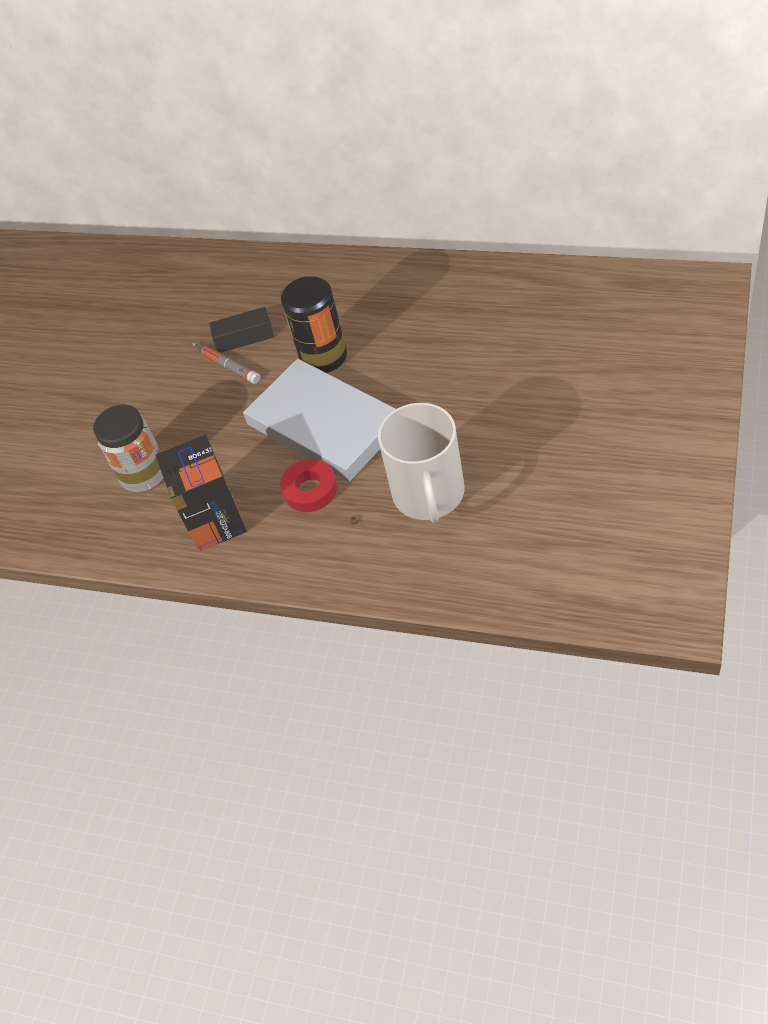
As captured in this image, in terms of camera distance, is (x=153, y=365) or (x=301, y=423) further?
(x=153, y=365)

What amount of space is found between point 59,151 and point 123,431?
60.9cm

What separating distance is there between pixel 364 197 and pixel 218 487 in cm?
58.8

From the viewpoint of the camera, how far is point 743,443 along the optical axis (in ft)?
7.68

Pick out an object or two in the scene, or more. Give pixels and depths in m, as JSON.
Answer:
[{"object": "jar", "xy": [128, 447], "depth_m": 1.372}, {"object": "box", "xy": [320, 418], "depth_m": 1.436}]

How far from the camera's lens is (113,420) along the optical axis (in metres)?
1.38

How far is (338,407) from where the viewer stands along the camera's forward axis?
144.2 cm

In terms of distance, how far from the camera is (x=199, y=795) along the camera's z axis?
2068mm

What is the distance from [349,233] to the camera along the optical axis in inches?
67.96

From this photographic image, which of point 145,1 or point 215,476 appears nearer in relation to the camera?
point 215,476

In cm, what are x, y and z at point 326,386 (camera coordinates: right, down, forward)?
(-7.5, -16.4, 146.6)

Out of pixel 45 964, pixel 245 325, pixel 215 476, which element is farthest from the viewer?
pixel 45 964

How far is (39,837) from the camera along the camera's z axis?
2068mm

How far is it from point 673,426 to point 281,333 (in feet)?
1.82

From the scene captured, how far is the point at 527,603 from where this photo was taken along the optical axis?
1.26 metres

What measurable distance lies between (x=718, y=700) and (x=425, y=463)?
1.02m

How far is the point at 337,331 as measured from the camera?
4.837 ft

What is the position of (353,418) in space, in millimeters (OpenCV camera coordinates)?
(-39, -119, 1428)
